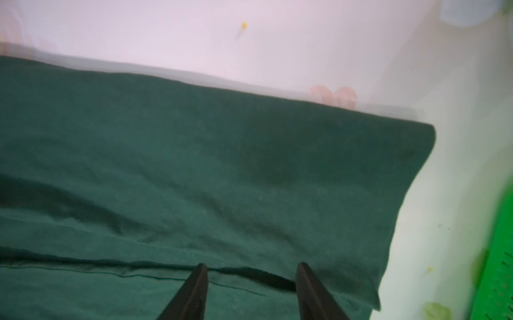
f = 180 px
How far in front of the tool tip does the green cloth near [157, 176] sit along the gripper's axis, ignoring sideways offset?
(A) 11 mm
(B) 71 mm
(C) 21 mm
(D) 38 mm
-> (B) 71 mm
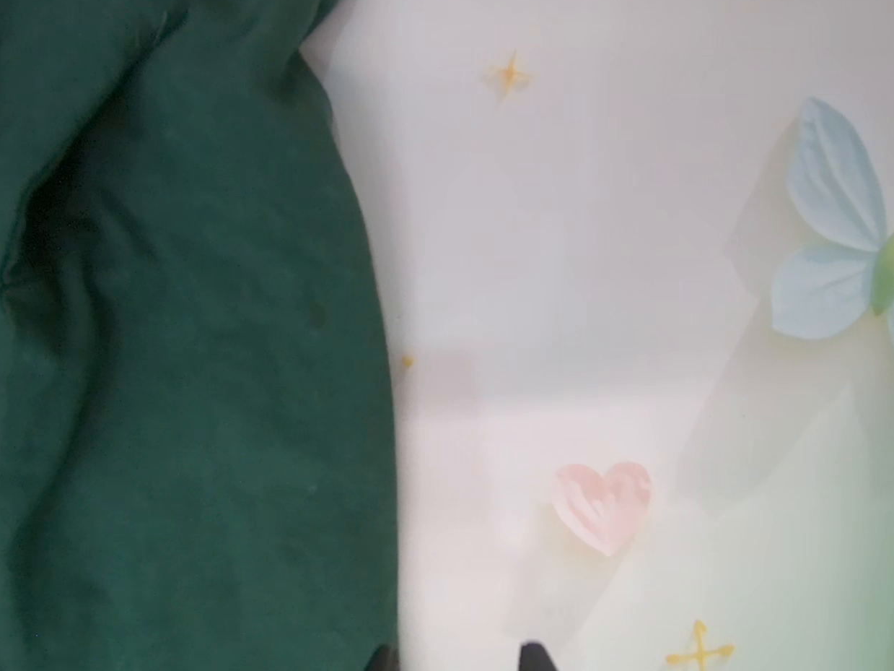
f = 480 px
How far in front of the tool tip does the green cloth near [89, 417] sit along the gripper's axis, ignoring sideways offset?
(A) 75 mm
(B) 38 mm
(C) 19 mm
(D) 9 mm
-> (A) 75 mm
